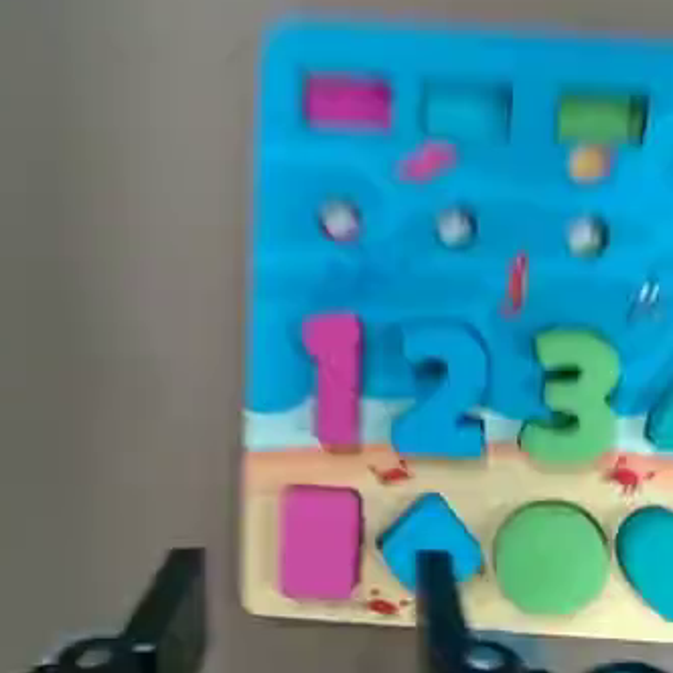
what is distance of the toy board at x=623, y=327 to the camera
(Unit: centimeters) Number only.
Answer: 22.7
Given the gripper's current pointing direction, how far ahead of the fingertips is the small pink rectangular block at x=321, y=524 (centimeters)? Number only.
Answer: 7.9
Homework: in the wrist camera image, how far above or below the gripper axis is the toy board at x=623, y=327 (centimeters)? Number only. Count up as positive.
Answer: 4.3
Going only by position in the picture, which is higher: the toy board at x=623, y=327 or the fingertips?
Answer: the toy board at x=623, y=327
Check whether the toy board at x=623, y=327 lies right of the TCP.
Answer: yep
